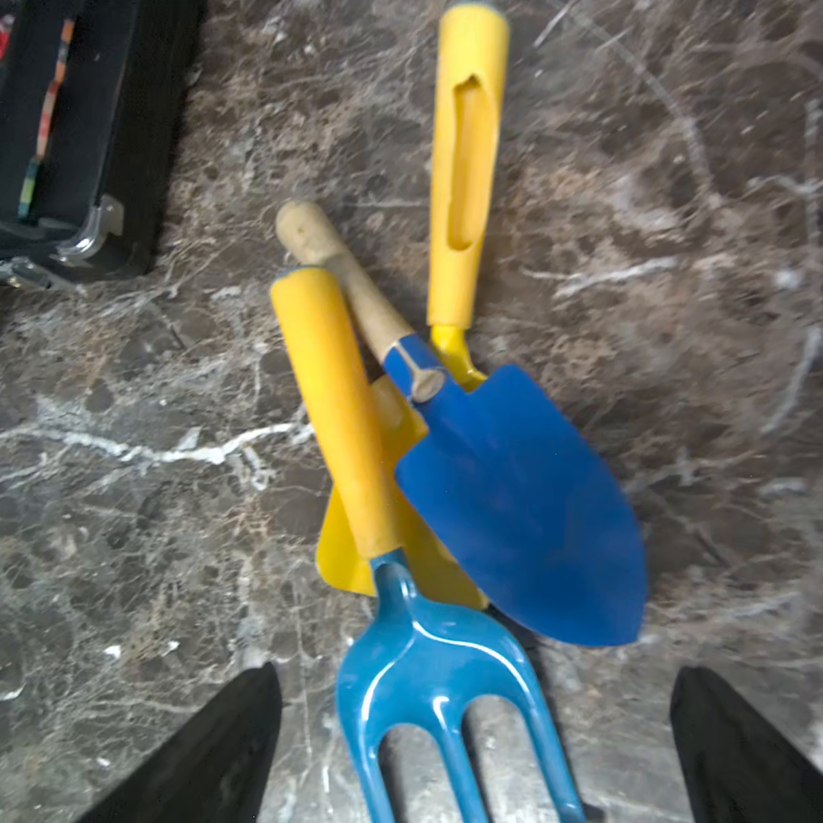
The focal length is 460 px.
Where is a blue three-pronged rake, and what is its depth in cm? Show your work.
Location: (431, 662)
Edges: (344, 736), (534, 671)
Size in the image = sqrt((534 - 344)^2 + (736 - 671)^2) = 201 px
Actual size ≈ 7.2 cm
Depth = focal length * actual size / size in the image = 460 * 7.2 / 201 = 16.5 cm
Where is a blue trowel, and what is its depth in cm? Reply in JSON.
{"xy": [523, 512], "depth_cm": 16.0}
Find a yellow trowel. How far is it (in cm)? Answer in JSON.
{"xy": [464, 164], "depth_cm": 17.0}
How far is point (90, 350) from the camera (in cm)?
23.7
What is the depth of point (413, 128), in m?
0.223
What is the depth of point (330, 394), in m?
0.165
